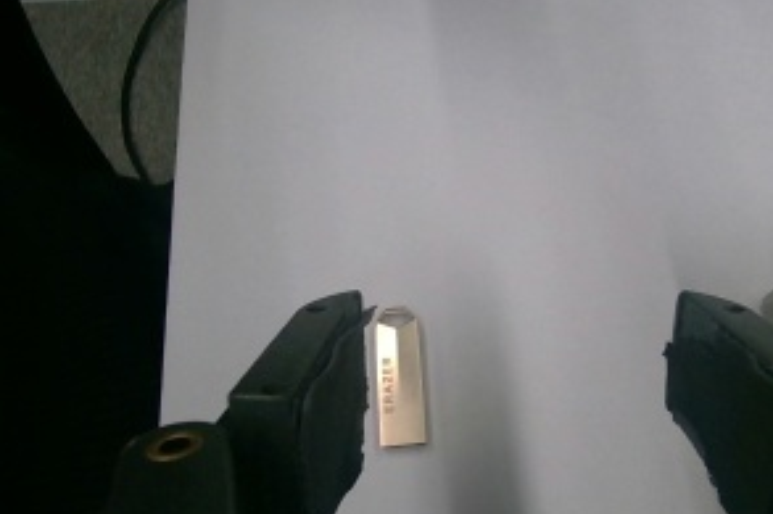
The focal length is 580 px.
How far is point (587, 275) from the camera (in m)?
0.169
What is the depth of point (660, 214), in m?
0.175
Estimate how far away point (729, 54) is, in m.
0.195
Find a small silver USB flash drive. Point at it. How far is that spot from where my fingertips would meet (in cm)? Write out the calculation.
Where the fingertips would meet: at (516, 328), depth: about 11.2 cm
Small silver USB flash drive: at (397, 378), depth: about 15.7 cm
Forward = object depth - fingertip depth = 15.7 - 11.2 = 4.5 cm
Right of the fingertips: about -2.9 cm
Down from the fingertips: about 1.6 cm
Total distance = sqrt(forward^2 + right^2 + down^2) = sqrt(4.5^2 + (-2.9)^2 + 1.6^2) = 5.6 cm
